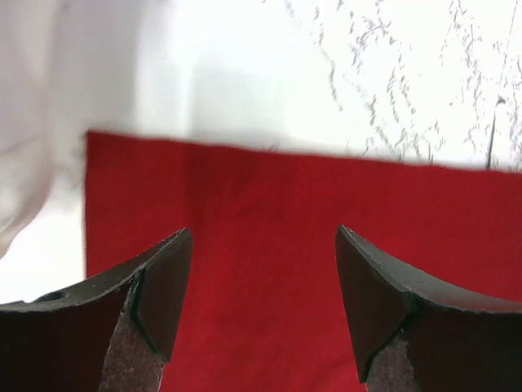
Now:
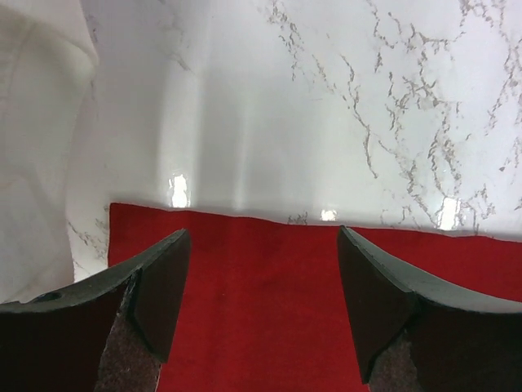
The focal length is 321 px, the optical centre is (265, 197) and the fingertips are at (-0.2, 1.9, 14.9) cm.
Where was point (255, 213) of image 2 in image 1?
[229, 141]
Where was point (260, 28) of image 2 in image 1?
out of view
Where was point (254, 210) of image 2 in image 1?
[227, 136]
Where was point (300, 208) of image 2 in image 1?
[272, 137]
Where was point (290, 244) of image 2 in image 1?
[264, 172]
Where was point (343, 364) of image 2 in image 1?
[317, 292]
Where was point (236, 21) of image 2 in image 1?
out of view
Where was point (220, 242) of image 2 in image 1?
[197, 169]
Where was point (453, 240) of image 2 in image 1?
[412, 170]
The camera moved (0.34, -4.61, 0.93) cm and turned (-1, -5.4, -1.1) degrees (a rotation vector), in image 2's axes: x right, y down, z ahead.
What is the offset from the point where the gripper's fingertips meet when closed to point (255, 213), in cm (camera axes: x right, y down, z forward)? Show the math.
In image 1: (229, 141)
Lens distortion: small
Corrected for the turn = (229, 141) rotated by (1, 5.4, 1.1) degrees = (260, 135)
Disparity in y = 135 - 213 = -78 px
Pixels from centre = 135 - 197 = -62 px
Depth = (focal length · move down - pixels from centre · move ahead) / disparity = (321 · (-4.61) - (-62) · 0.93) / (-78) = (-1479.81 - (-57.66)) / (-78) = -1422.15 / (-78) = 18.2 cm
Right of the camera = (x - centre x) · depth / focal length = (255 - 265) · 18.2 / 321 = -0.6 cm
Down from the camera = (y - centre y) · depth / focal length = (213 - 197) · 18.2 / 321 = 0.9 cm
From the fingertips = (right, down, depth) - fingertips = (-0.6, 0.9, 18.2) - (-0.2, 1.9, 14.9) = (-0.4, -1.0, 3.3) cm
Would the fingertips close on that exact spot? no
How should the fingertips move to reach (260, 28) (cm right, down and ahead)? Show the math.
In image 1: out of view, so can't triangulate
Depth by eye ≈ 16.7 cm
Right of the camera = (x - centre x) · depth / focal length = (260 - 265) · 16.7 / 321 = -0.3 cm
Down from the camera = (y - centre y) · depth / focal length = (28 - 197) · 16.7 / 321 = -8.8 cm
From the fingertips = (right, down, depth) - fingertips = (-0.3, -8.8, 16.7) - (-0.2, 1.9, 14.9) = (-0.1, -10.7, 1.8) cm
Would the fingertips close on that exact spot? no
